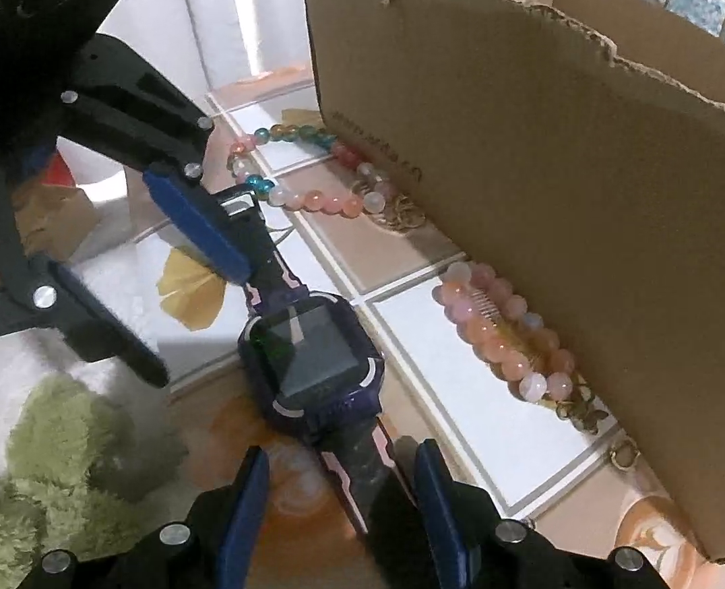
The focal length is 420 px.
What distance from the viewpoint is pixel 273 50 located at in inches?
44.53

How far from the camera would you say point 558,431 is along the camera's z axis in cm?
13.3

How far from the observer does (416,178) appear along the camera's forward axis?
181 mm

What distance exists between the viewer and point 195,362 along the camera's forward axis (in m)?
0.16

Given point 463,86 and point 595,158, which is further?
point 463,86

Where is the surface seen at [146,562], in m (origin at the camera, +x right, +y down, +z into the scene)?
(-0.040, 0.049, 0.058)

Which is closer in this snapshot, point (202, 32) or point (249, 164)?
point (249, 164)

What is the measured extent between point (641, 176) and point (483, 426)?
3.81 inches

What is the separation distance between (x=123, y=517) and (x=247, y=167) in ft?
0.63

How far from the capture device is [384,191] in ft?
0.66

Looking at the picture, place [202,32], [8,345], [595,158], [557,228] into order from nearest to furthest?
1. [595,158]
2. [557,228]
3. [8,345]
4. [202,32]

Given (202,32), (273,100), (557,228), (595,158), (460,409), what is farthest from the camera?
(202,32)

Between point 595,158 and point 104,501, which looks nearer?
point 595,158

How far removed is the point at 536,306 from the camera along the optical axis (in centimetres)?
14.8

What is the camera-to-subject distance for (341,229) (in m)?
0.19

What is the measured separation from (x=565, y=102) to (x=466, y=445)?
4.42 inches

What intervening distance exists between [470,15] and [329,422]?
0.14 metres

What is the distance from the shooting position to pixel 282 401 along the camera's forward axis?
12.3cm

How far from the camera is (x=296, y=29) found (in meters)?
1.11

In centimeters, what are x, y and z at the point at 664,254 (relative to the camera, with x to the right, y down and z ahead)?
(7.7, -1.3, 8.5)

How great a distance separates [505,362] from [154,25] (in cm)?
126.0

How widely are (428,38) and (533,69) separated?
4.5 centimetres

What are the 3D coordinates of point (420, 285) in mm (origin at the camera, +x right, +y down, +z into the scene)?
(24, -4, 171)
